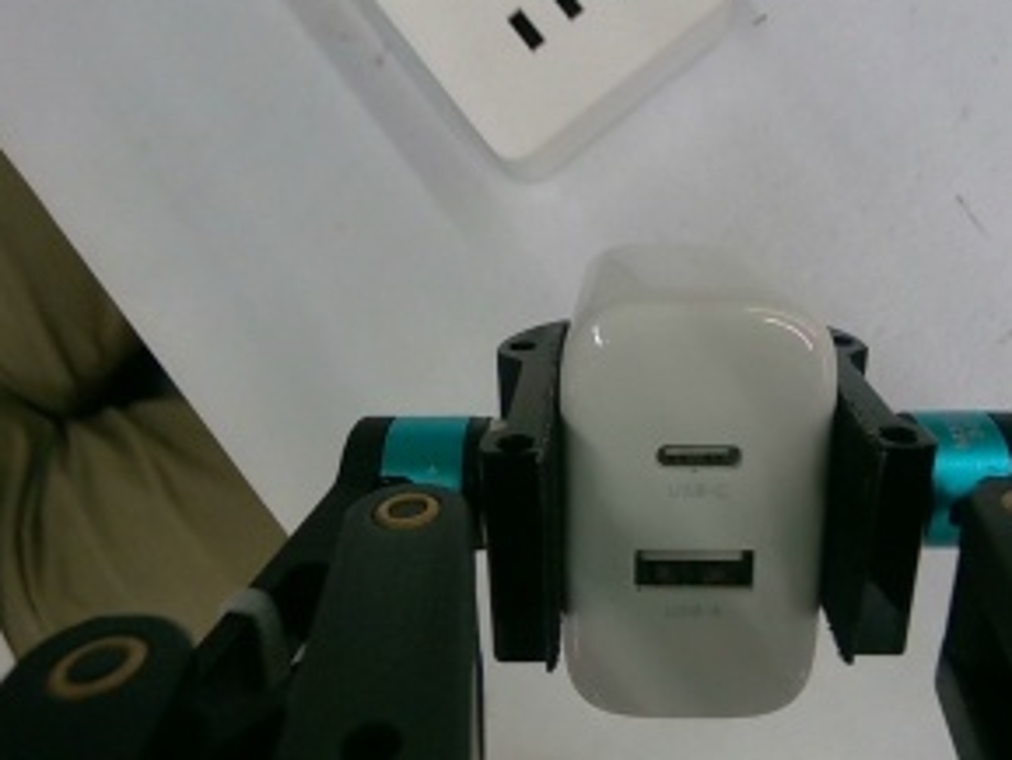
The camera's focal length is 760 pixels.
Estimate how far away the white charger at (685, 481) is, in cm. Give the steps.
Physical size: about 3.0 cm
Endpoints: (569, 481), (824, 481)
Size in pixels = 824 - 569 = 255 px
Depth = focal length * physical size / size in pixels = 760 * 3.0 / 255 = 8.9 cm
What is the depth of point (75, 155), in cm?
25.6
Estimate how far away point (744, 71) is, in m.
0.24
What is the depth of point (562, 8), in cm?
21.5
